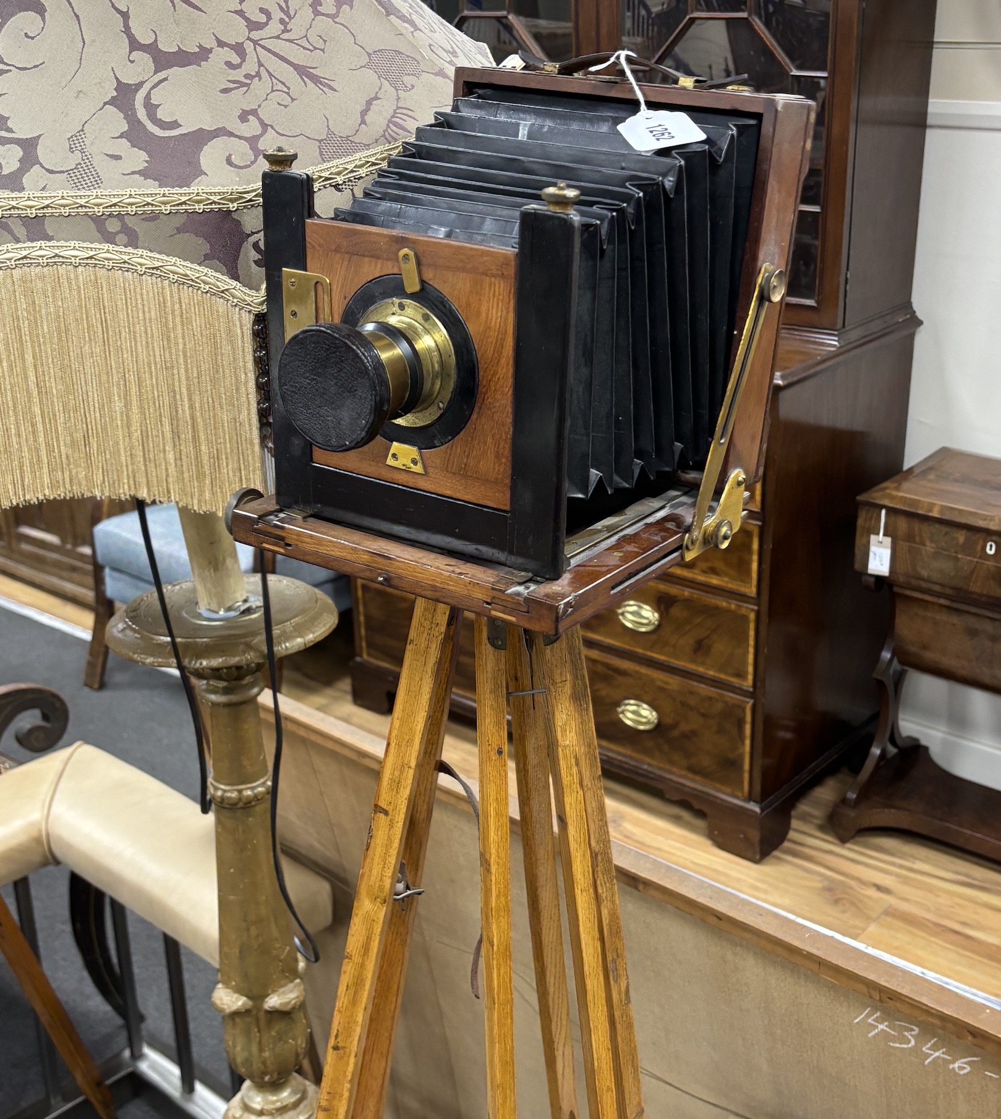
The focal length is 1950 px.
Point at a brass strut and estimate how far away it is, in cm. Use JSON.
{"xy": [724, 427], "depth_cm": 136.5}
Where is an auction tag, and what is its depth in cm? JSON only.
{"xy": [660, 130], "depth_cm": 133.8}
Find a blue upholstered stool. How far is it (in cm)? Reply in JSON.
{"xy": [171, 565], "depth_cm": 333.0}
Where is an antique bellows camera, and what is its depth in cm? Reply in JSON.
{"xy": [533, 320], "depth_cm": 124.3}
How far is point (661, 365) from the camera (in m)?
1.399
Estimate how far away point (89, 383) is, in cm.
136.7
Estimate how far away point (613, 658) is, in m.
2.713
